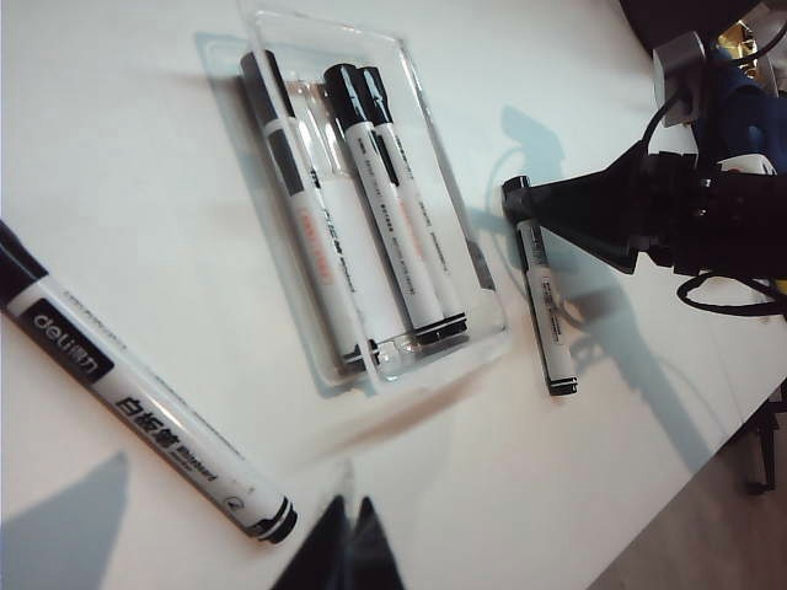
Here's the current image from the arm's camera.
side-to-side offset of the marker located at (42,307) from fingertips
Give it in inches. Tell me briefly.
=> Roughly 3.7 in left.
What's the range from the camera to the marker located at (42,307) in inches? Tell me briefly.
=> About 6.3 in.
